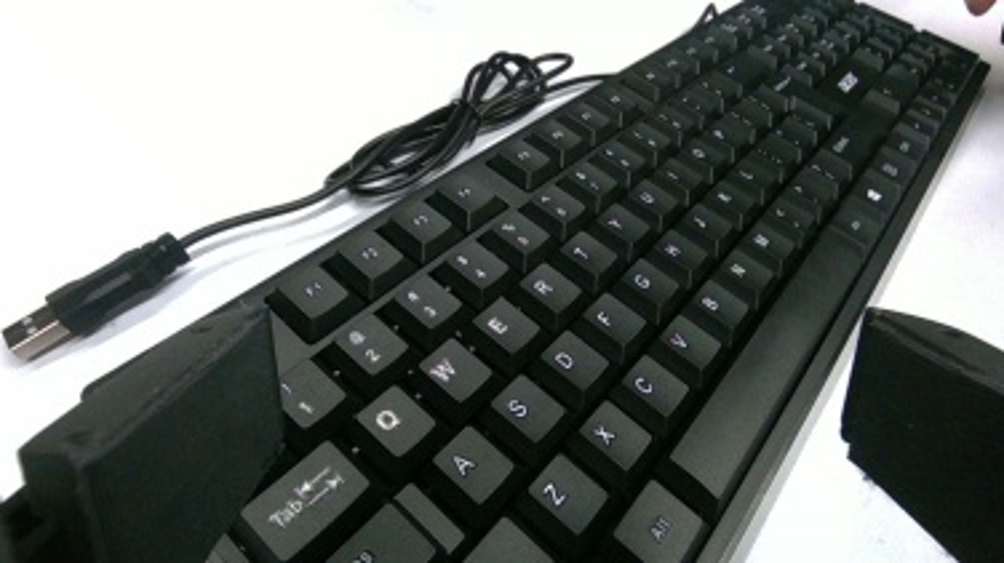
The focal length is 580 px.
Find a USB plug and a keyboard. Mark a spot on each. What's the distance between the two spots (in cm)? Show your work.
USB plug: pixel (86, 302), depth ≈ 15.0 cm
Keyboard: pixel (562, 334), depth ≈ 15.3 cm
Gap in the image plane ≈ 12.4 cm
Depth gap = 15.3 − 15.0 = 0.3 cm
Distance = √(gap in the image plane² + depth gap²) = √(12.4² + 0.3²) = 12.4 cm
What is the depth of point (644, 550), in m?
0.12
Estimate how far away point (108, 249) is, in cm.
17.3
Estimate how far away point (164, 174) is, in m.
0.20
